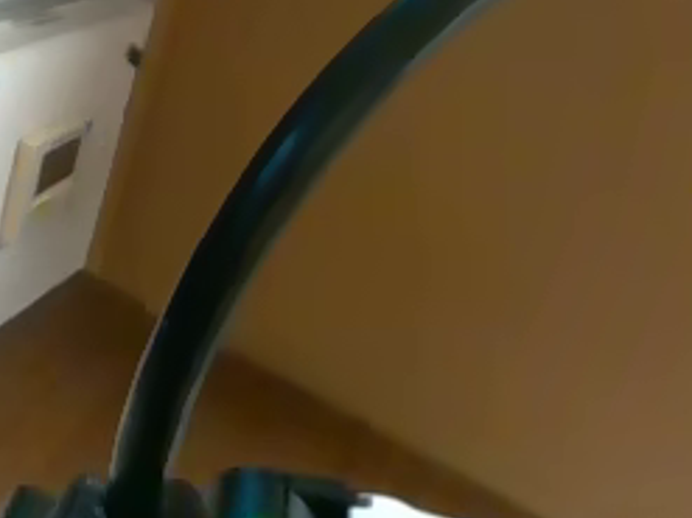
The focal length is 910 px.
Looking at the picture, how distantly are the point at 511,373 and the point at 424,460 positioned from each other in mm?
152

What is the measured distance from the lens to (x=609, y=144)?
3.129 ft

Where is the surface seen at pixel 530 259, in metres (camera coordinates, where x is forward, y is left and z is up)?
(1.014, -0.185, 0.002)

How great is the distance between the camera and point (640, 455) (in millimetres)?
1062

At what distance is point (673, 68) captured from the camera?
91.5cm

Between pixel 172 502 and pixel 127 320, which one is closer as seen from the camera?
pixel 172 502

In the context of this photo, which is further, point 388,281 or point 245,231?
point 388,281

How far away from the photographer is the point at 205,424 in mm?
1015

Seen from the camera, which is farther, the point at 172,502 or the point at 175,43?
the point at 175,43

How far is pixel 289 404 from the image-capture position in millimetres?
1105

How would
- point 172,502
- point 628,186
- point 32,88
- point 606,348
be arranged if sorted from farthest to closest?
1. point 606,348
2. point 628,186
3. point 32,88
4. point 172,502

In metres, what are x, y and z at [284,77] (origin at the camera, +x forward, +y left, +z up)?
(1.019, 0.071, 0.204)

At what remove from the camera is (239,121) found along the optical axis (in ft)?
3.454

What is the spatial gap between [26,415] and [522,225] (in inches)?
21.77

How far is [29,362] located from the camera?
0.980 metres

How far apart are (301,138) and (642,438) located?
1035mm

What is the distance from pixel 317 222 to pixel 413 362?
7.65 inches

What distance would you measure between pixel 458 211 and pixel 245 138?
25.2 centimetres

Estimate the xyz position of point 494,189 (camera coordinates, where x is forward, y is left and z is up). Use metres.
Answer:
(0.996, -0.148, 0.074)

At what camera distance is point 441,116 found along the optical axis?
3.232 ft

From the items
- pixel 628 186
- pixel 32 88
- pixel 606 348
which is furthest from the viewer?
pixel 606 348

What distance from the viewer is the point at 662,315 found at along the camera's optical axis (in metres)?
1.000

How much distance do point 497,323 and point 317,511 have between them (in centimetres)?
69.5
